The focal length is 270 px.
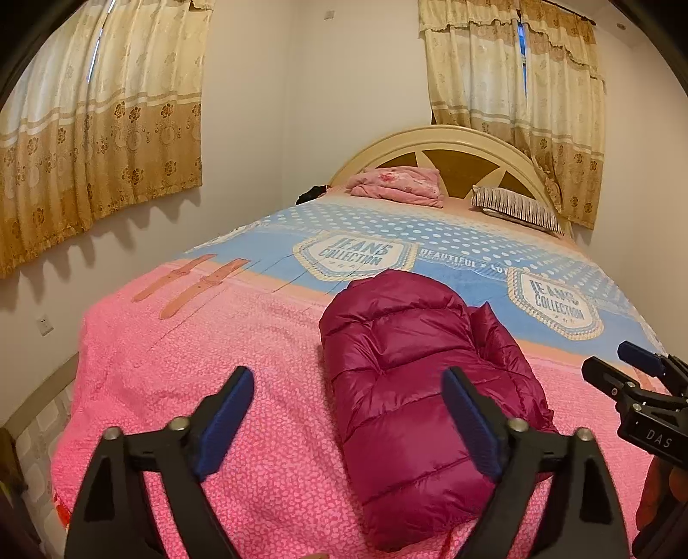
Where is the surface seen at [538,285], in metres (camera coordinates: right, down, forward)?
(0.533, -0.029, 0.598)

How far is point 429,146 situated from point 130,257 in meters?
1.99

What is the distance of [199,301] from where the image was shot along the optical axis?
0.44 meters

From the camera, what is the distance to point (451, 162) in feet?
5.09

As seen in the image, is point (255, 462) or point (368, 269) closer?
point (255, 462)

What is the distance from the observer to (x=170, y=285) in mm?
487

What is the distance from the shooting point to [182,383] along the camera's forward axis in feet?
0.92

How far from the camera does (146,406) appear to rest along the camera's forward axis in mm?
233

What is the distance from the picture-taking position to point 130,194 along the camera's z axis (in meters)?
0.90

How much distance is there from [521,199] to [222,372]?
169.0 cm

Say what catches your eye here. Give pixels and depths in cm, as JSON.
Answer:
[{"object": "magenta puffer jacket", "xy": [413, 387], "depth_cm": 20.4}, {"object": "bedspread", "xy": [194, 353], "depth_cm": 33.1}, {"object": "folded pink blanket", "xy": [398, 183], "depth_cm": 137.7}, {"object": "headboard", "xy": [465, 138], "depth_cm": 143.3}, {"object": "striped pillow", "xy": [518, 209], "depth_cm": 125.2}]

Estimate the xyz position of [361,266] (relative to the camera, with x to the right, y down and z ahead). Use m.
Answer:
(0.033, -0.067, 0.609)

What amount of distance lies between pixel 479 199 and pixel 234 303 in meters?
1.45

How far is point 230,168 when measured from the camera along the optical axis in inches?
61.58

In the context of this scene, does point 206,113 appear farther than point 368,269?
Yes

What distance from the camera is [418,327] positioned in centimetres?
26.1

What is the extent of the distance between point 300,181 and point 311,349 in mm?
2047

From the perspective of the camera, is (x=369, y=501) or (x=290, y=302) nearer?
(x=369, y=501)
